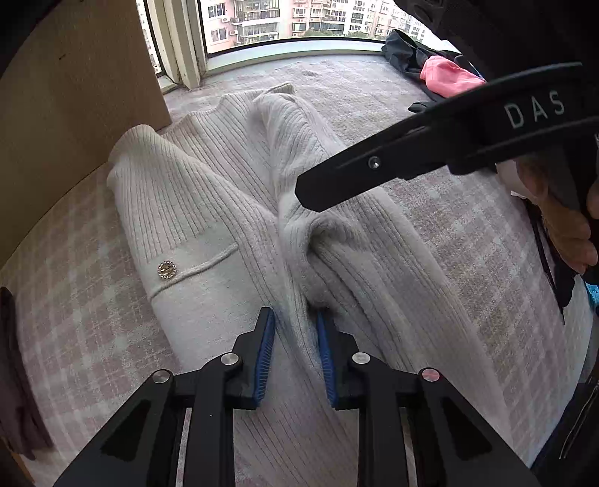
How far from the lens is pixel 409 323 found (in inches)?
4.32

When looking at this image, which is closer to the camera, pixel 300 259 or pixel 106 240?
pixel 300 259

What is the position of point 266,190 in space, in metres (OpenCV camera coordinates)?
(-0.021, -0.043, 0.158)

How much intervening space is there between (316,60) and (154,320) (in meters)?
0.40

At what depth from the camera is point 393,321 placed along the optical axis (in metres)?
0.10

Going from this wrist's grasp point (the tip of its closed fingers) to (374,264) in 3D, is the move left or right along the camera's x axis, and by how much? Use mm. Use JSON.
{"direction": "right", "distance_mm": 42}

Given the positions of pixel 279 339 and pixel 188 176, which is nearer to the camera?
pixel 279 339

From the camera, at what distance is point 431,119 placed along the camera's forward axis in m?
0.06

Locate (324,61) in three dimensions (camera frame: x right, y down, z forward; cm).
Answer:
(4.5, -30.4, 27.2)

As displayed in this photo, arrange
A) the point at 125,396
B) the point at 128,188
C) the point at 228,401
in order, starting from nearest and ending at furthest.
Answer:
the point at 228,401 → the point at 125,396 → the point at 128,188

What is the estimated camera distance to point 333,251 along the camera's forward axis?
0.11m

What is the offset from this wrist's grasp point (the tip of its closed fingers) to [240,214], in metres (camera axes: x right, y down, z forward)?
(-0.033, -0.057, 0.001)

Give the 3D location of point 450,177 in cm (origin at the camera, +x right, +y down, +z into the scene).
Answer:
(16.2, -7.9, 19.3)

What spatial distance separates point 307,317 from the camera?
0.348 feet

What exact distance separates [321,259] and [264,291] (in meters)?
0.03

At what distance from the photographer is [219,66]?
235 millimetres

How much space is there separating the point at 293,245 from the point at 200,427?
3.42 inches

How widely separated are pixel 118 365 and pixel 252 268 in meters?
0.13

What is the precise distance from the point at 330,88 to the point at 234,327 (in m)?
0.28

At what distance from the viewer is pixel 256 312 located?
114 millimetres

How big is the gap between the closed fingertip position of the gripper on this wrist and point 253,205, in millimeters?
69

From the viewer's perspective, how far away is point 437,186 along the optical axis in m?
0.18

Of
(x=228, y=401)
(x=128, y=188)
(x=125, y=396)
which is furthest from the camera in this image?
(x=128, y=188)

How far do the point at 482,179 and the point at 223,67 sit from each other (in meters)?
0.38

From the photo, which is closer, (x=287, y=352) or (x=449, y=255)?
(x=287, y=352)

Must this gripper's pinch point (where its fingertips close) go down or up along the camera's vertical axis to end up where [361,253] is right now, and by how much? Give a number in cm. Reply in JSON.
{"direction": "up", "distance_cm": 3.4}

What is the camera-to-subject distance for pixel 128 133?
5.88 inches
